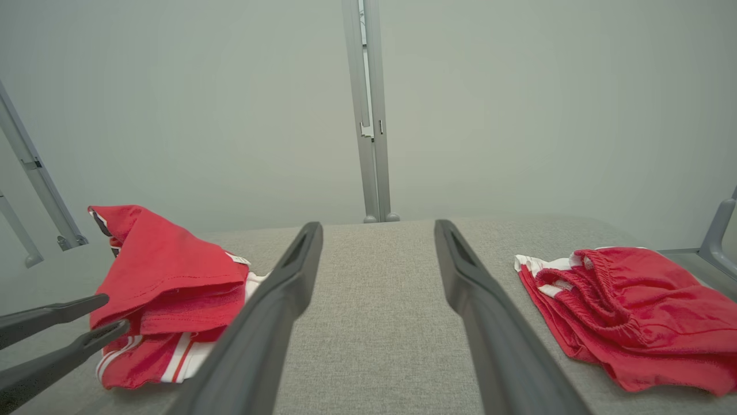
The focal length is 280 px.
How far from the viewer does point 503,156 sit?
29.17 inches

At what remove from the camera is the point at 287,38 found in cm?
65.4

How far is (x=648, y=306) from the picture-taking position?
0.812 feet

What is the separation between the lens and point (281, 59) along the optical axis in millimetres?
672

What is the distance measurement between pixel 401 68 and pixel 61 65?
34.94 inches

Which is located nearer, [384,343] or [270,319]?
[270,319]

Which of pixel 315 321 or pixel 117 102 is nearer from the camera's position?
pixel 315 321

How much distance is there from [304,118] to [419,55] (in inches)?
12.48

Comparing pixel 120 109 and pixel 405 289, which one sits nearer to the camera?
pixel 405 289

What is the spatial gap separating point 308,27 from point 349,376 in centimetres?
69.9

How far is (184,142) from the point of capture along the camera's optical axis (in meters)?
0.76

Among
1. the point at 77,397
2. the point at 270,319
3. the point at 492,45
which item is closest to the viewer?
the point at 270,319

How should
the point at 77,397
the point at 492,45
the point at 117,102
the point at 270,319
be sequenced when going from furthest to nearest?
the point at 117,102, the point at 492,45, the point at 77,397, the point at 270,319

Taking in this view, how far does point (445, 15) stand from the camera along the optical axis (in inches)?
24.66

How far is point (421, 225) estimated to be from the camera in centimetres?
49.2

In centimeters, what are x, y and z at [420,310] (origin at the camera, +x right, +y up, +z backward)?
(5.6, -11.0, -29.9)

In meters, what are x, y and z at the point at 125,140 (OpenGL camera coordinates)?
(-0.678, 0.184, -0.770)

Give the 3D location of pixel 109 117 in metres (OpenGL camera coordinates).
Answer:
(-0.706, 0.243, -0.745)

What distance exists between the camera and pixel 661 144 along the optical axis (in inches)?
27.58

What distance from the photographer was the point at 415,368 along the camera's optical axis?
0.24m

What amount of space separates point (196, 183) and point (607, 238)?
95.1cm

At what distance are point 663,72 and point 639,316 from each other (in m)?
0.74

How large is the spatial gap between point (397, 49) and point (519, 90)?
311 millimetres
